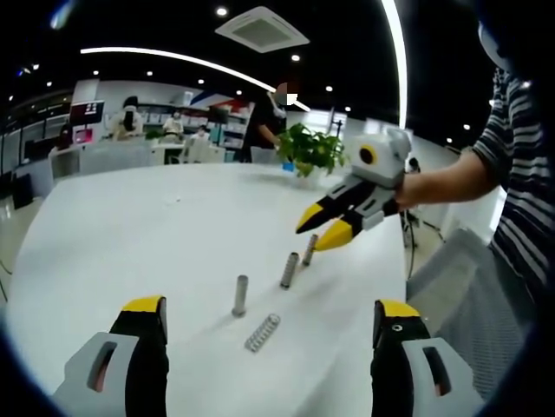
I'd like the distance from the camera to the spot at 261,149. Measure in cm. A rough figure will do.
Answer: About 151 centimetres
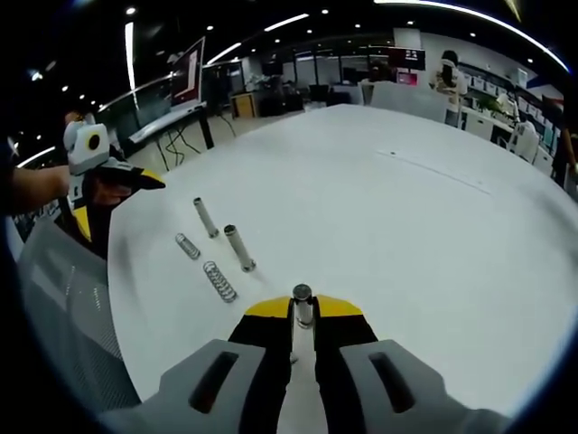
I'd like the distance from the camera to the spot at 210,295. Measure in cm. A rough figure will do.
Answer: About 17 centimetres
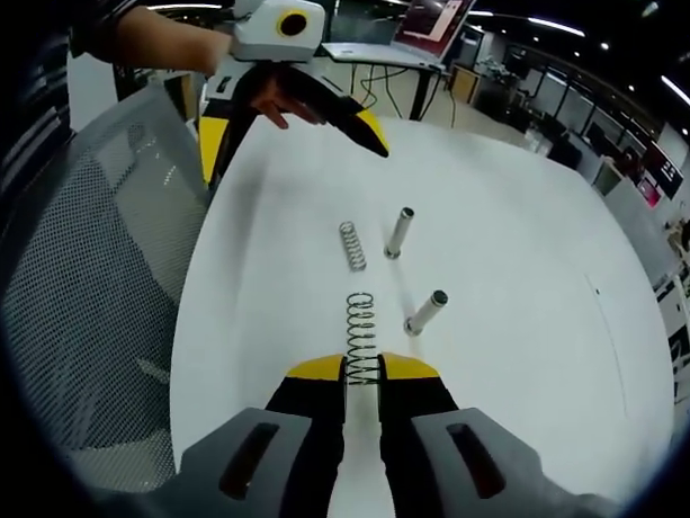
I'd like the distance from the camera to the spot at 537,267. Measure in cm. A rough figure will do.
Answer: About 25 centimetres
